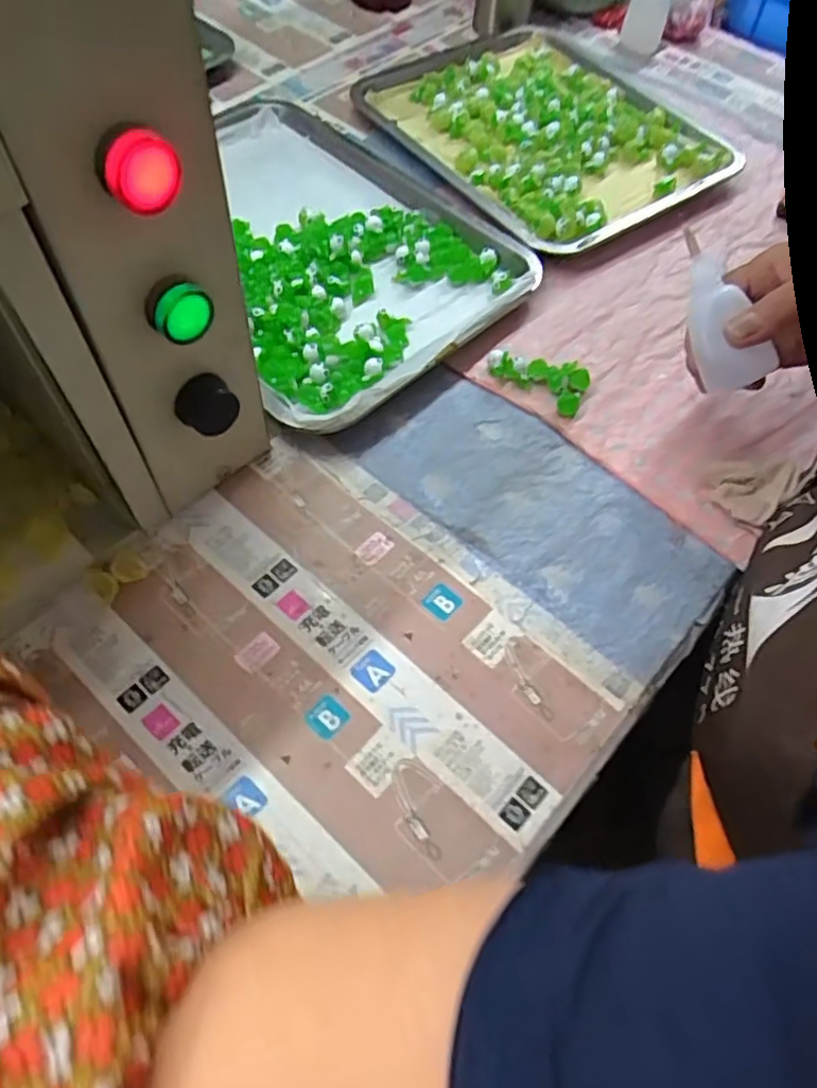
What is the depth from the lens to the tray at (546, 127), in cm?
61.8
